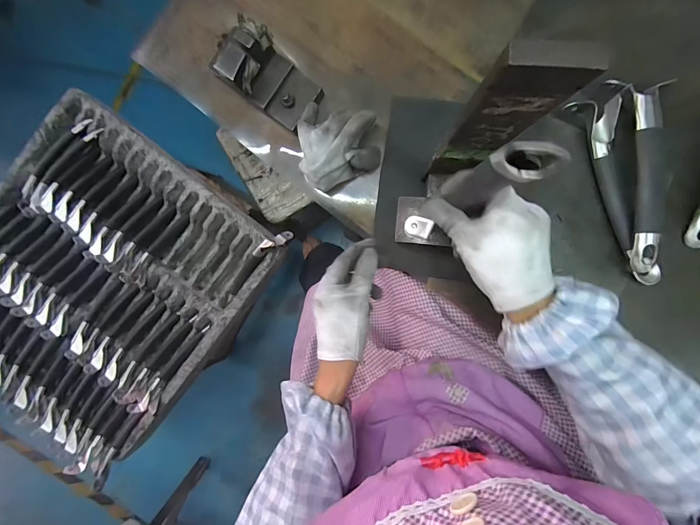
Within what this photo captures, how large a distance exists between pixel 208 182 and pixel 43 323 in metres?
0.422

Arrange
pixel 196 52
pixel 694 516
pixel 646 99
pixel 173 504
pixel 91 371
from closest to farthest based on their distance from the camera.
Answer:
1. pixel 694 516
2. pixel 646 99
3. pixel 196 52
4. pixel 91 371
5. pixel 173 504

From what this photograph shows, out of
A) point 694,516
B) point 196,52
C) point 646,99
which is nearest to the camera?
point 694,516

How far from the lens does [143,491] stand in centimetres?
135.4

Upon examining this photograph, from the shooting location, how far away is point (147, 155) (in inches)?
27.06

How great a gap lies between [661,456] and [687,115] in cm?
36.6

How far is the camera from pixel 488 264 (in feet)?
0.889

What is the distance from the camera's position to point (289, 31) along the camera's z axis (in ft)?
1.397

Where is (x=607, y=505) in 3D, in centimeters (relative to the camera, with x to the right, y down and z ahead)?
(17.5, 16.5, 23.2)

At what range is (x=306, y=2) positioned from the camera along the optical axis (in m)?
0.435

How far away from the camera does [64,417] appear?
2.262ft

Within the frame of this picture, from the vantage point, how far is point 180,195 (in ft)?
2.251

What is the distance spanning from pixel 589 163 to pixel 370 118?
0.261 metres

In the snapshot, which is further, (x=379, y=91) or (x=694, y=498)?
(x=379, y=91)

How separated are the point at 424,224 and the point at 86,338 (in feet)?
2.265

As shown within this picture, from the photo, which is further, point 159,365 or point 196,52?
point 159,365

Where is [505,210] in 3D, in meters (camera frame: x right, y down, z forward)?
(0.117, -0.040, 0.257)

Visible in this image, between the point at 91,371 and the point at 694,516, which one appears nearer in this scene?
the point at 694,516

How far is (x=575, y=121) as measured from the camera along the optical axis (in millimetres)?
387

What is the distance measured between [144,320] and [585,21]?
860 millimetres

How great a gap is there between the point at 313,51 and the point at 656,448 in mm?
520

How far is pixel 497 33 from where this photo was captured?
40.4cm

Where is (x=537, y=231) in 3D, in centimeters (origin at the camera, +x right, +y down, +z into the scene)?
(14.1, -2.3, 25.6)
